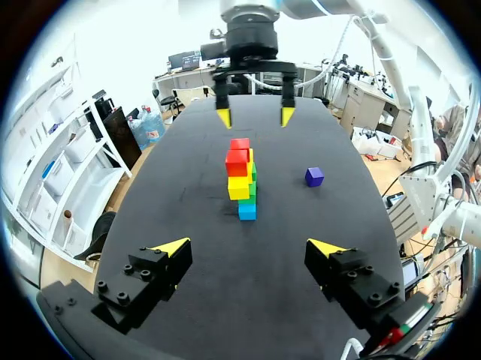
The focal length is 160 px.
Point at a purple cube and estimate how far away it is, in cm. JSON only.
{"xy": [315, 176], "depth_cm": 31.6}
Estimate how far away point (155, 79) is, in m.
1.964
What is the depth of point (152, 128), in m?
1.688
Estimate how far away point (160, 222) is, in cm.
28.9
